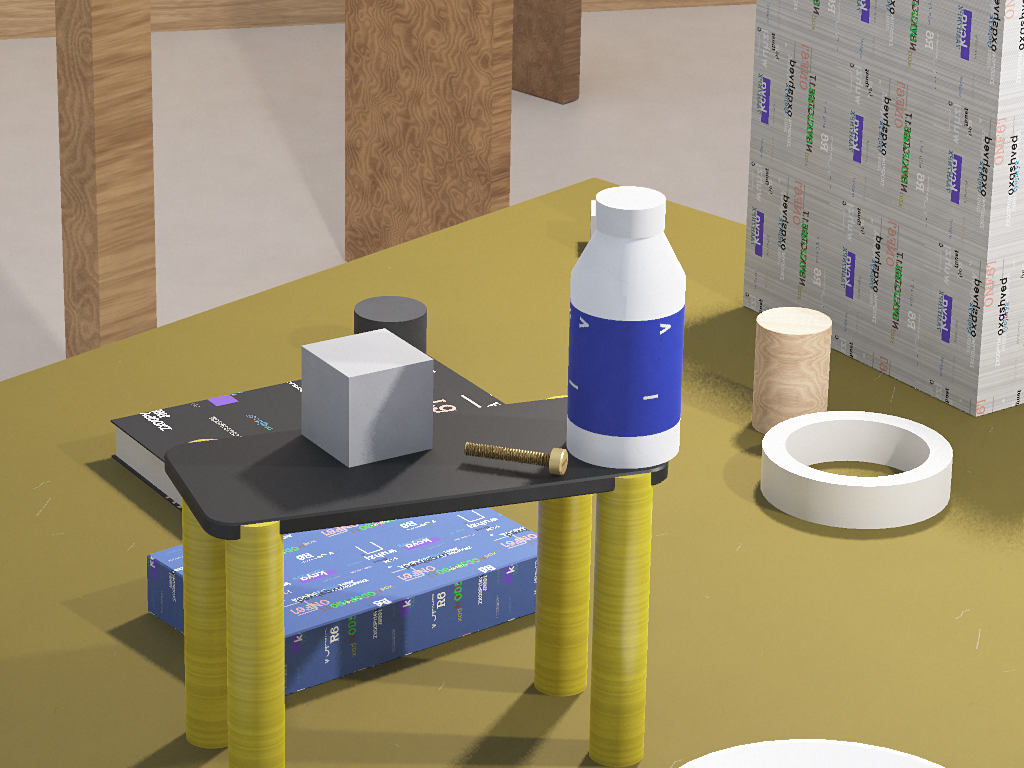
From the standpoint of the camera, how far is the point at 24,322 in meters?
4.275

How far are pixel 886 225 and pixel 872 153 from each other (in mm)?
41

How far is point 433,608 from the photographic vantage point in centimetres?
172.3

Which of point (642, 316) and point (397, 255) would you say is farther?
point (397, 255)

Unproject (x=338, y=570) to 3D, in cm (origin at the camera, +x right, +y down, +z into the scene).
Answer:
(-8.3, 8.9, 173.6)

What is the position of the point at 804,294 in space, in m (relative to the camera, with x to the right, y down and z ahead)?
(0.170, -0.052, 2.106)

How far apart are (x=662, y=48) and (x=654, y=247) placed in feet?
12.502

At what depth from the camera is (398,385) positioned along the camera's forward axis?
61.92 inches

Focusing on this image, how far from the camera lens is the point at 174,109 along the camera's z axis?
502.8cm

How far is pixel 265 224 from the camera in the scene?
4603 mm

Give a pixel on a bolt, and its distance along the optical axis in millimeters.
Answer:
(534, 458), 1570 millimeters

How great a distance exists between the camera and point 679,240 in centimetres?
226.0

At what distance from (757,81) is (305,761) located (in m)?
0.632

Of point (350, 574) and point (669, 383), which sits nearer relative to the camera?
point (669, 383)

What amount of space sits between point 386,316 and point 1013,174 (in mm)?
360

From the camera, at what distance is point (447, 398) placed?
1.961 m

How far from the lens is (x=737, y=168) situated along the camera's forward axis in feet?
15.874

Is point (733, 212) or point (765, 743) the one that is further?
point (733, 212)
